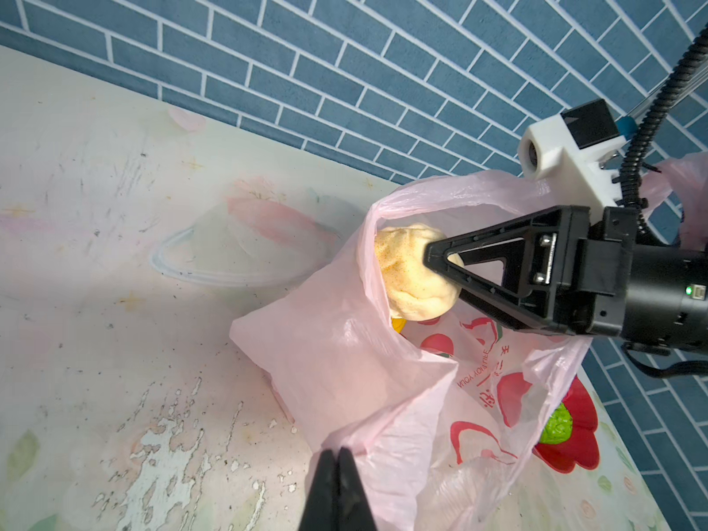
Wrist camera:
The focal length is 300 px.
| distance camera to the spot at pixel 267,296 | 37.1 centimetres. |
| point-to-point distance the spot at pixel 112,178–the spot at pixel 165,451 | 30.8 centimetres. |
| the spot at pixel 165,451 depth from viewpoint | 23.8 centimetres. |
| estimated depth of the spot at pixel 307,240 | 46.2 centimetres. |
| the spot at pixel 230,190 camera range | 44.0 centimetres. |
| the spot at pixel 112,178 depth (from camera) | 35.6 centimetres. |
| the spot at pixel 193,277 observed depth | 33.7 centimetres. |
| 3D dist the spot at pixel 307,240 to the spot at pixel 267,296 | 12.2 centimetres. |
